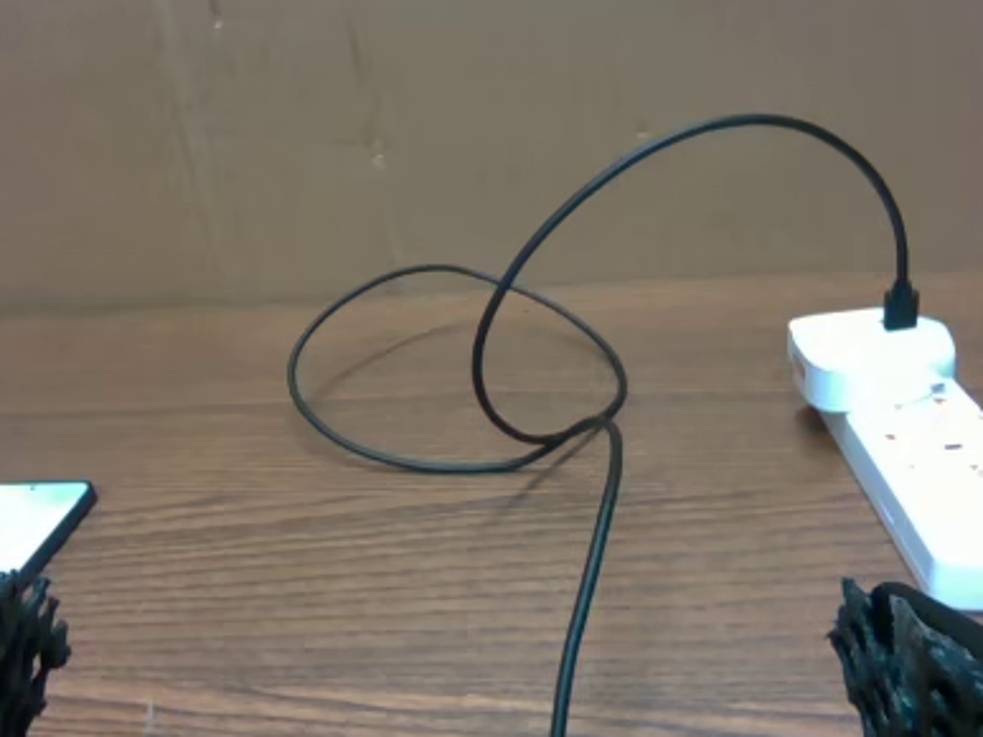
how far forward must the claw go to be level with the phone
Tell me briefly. Roughly 26.3 centimeters ahead of the tips.
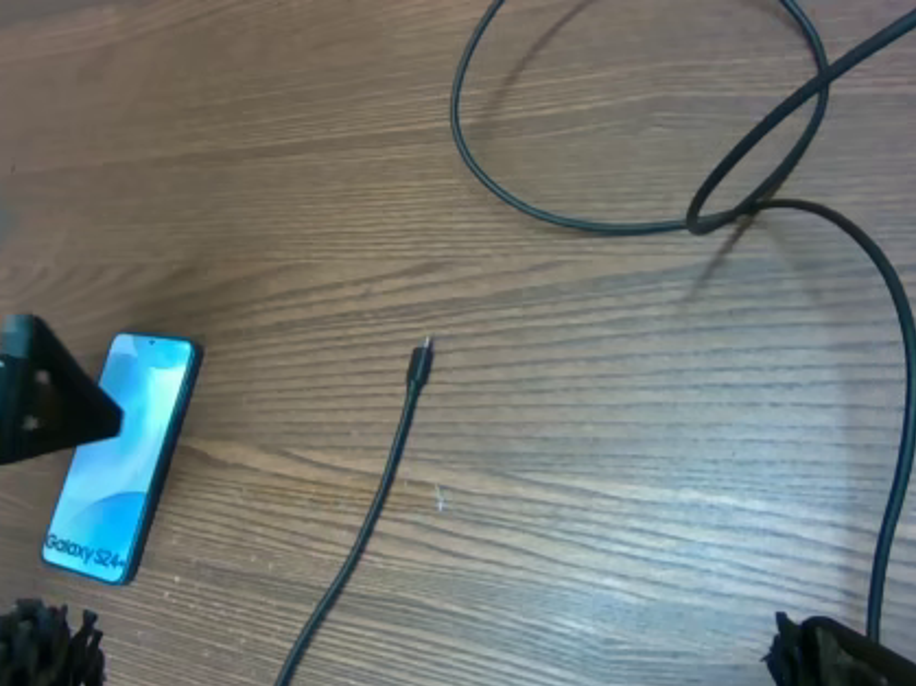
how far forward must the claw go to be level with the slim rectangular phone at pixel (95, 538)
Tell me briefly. Roughly 28.6 centimeters ahead of the tips.
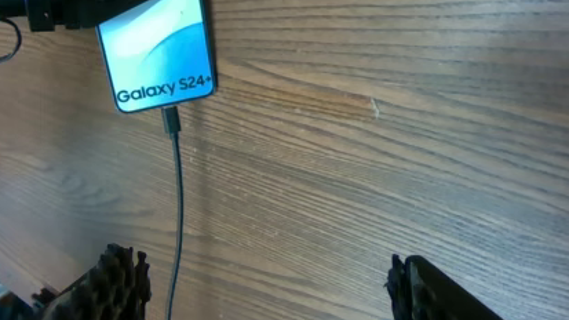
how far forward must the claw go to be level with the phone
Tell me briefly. Roughly 24.7 centimeters ahead of the tips.
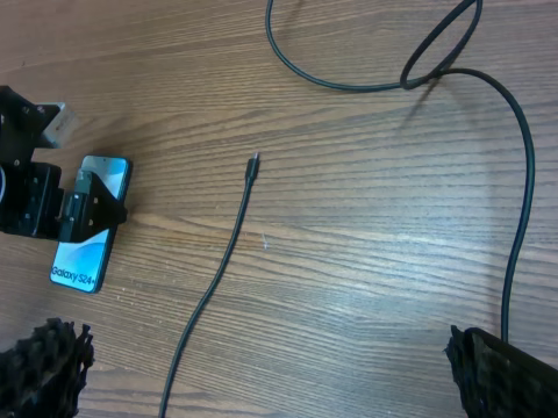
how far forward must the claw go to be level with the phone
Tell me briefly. Roughly 28.9 centimeters ahead of the tips.
